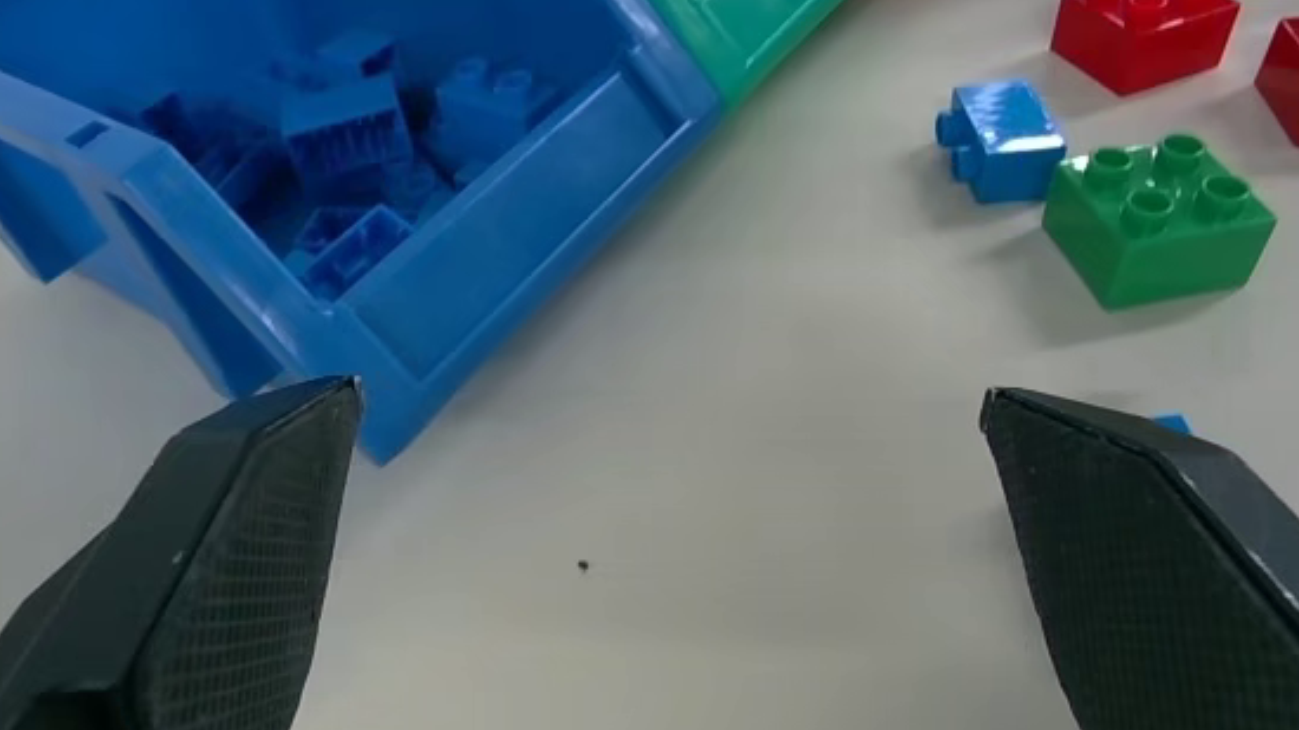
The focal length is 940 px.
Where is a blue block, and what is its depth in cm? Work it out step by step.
Pixel: (1002, 138)
Edge pixels: (941, 145), (1064, 138)
Apparent span = √((1064 - 941)² + (145 - 138)²) = 123 px
Actual span ≈ 3.1 cm
Depth = focal length × actual span / apparent span = 940 × 3.1 / 123 = 23.7 cm
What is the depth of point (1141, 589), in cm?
7.4
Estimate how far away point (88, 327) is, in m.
0.270
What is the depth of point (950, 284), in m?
0.220
